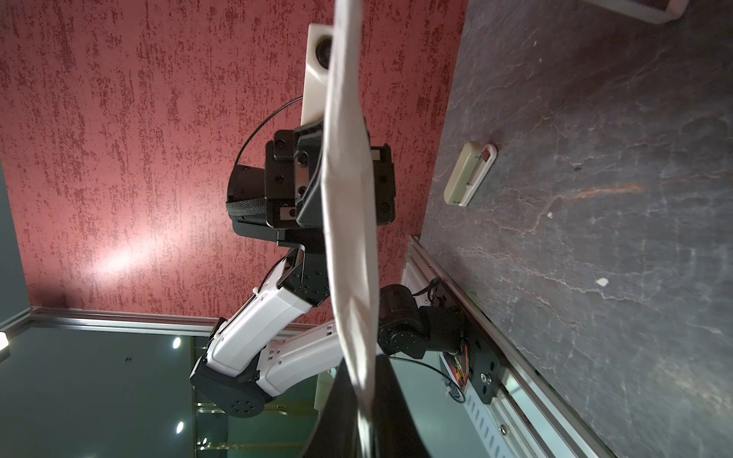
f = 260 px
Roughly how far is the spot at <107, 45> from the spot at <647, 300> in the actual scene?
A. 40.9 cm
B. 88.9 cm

B. 88.9 cm

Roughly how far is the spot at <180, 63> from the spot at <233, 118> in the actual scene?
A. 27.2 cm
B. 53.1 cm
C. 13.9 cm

C. 13.9 cm

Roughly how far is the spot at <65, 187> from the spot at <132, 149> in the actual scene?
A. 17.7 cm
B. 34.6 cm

A. 17.7 cm

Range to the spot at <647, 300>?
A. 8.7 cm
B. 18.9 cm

B. 18.9 cm

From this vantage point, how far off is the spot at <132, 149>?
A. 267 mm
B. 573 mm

B. 573 mm

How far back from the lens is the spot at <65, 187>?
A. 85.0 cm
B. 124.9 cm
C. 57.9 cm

C. 57.9 cm

